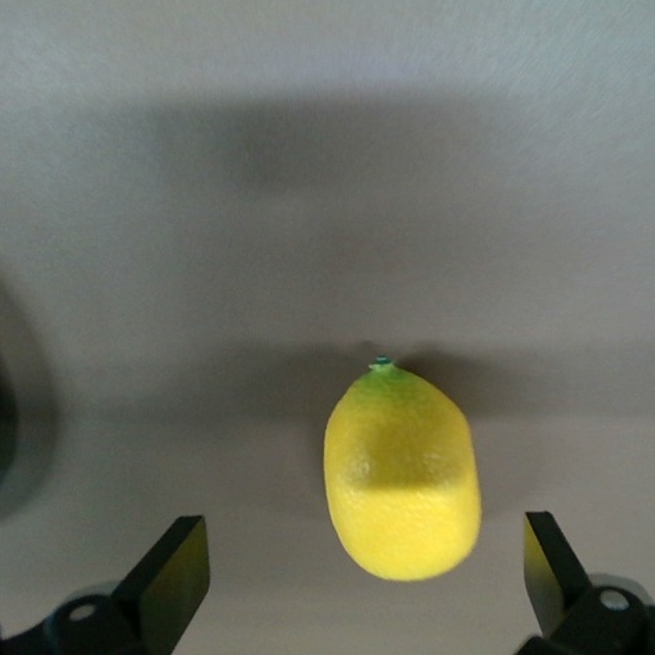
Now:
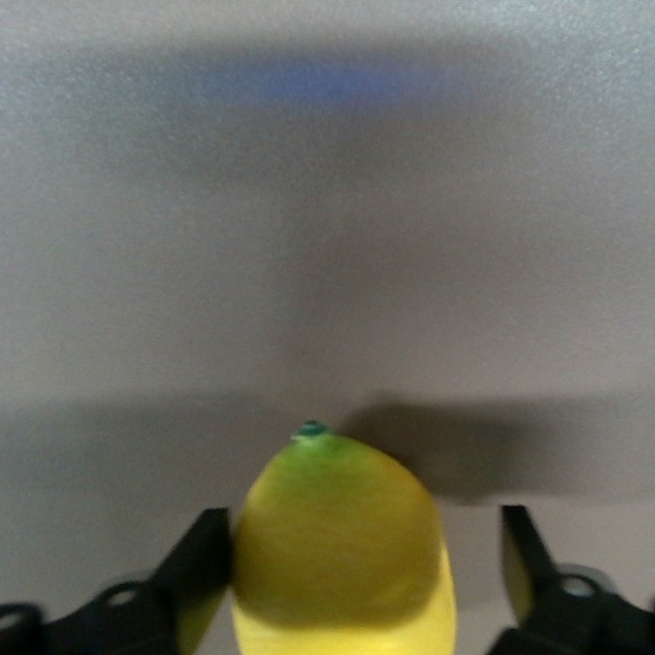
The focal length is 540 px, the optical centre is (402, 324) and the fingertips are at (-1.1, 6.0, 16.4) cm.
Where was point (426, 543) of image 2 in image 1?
[461, 439]
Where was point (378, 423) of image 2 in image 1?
[420, 364]
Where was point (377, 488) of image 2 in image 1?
[429, 400]
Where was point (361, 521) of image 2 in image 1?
[418, 417]
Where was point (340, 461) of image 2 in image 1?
[402, 381]
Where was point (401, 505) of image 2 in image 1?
[445, 412]
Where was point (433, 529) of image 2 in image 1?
[466, 432]
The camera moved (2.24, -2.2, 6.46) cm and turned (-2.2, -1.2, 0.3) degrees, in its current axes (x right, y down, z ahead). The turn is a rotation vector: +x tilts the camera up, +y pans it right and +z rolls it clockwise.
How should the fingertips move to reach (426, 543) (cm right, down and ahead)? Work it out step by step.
Match in image 1: (461, 439)
Lens distortion: small
Corrected for the turn = (461, 439) rotated by (2.2, 1.2, -0.3) degrees = (473, 417)
Shift in y = 417 - 543 = -126 px
Pixels from centre = 417 - 324 = 93 px
Depth = (focal length · move down - pixels from centre · move ahead) / shift = (540 · (-2.2) - 93 · 6.46) / (-126) = (-1188 - 600.78) / (-126) = -1788.78 / (-126) = 14.2 cm
Right of the camera = (x - centre x) · depth / focal length = (426 - 402) · 14.2 / 540 = 0.6 cm
Down from the camera = (y - centre y) · depth / focal length = (543 - 324) · 14.2 / 540 = 5.8 cm
Offset = (right, down, depth) - fingertips = (0.6, 5.8, 14.2) - (-1.1, 6.0, 16.4) = (1.7, -0.2, -2.2) cm
Between the fingers? yes
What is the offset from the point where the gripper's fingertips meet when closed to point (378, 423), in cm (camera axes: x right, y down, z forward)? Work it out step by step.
Match in image 1: (420, 364)
Lens distortion: small
Corrected for the turn = (420, 364) rotated by (2.2, 1.2, -0.3) degrees = (431, 343)
Shift in y = 343 - 423 = -80 px
Pixels from centre = 343 - 324 = 19 px
Depth = (focal length · move down - pixels from centre · move ahead) / shift = (540 · (-2.2) - 19 · 6.46) / (-80) = (-1188 - 122.74) / (-80) = -1310.74 / (-80) = 16.4 cm
Right of the camera = (x - centre x) · depth / focal length = (378 - 402) · 16.4 / 540 = -0.7 cm
Down from the camera = (y - centre y) · depth / focal length = (423 - 324) · 16.4 / 540 = 3.0 cm
Offset = (right, down, depth) - fingertips = (-0.7, 3.0, 16.4) - (-1.1, 6.0, 16.4) = (0.4, -3.0, 0.0) cm
Between the fingers? no
